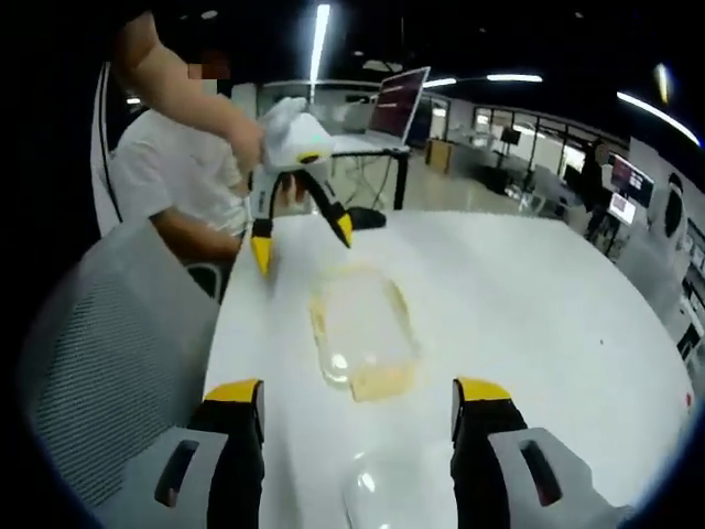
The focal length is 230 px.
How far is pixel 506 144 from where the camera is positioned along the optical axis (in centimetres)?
345.2

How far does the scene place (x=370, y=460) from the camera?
0.486 ft

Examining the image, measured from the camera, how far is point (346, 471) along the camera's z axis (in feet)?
0.456

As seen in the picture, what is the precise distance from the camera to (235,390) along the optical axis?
8.8cm

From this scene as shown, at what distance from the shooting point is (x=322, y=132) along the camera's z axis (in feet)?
0.696

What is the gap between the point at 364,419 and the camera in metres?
0.180

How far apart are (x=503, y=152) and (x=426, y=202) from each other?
2.726 m

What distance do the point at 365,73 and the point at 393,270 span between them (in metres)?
5.622

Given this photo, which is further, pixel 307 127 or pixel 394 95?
pixel 394 95

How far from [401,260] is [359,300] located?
0.121m

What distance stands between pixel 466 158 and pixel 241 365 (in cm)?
497.8

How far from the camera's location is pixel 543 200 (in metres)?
2.093

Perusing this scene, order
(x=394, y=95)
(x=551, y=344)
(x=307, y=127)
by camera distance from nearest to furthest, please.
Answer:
(x=307, y=127), (x=551, y=344), (x=394, y=95)

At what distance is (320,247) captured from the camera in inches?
15.85

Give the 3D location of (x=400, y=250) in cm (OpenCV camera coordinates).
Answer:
(7.9, -3.8, 41.0)

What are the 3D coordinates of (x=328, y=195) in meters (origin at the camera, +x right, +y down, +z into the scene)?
(-0.036, -0.100, 0.295)

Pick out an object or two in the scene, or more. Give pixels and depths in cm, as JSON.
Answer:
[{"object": "white shirt", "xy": [182, 171], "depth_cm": 46.0}]

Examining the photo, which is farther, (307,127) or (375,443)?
(307,127)
